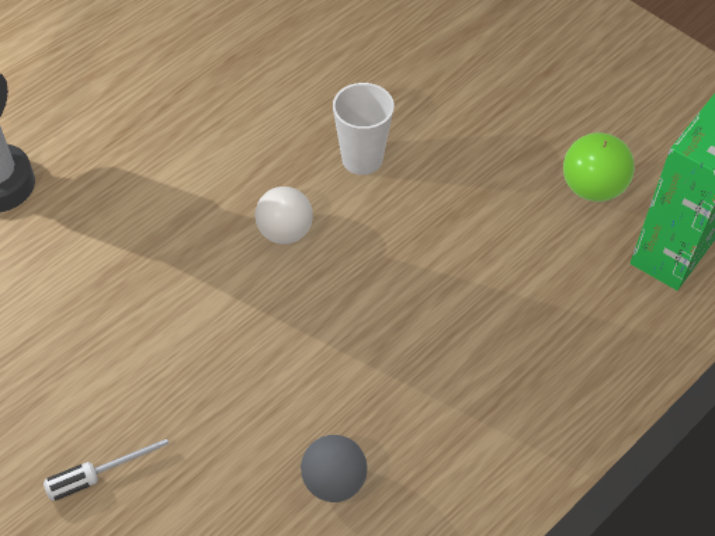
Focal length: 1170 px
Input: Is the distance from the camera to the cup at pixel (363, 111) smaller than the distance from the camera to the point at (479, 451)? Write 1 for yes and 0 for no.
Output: 0
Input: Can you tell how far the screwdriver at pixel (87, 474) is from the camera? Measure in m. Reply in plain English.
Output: The distance between the lens and the screwdriver at pixel (87, 474) is 1.18m.
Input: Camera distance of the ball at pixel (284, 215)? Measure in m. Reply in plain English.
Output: Looking through the camera, the ball at pixel (284, 215) is about 1.32m away.
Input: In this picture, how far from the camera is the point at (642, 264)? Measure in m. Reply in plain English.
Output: From the viewpoint of this photo, the point at (642, 264) is 1.34m away.
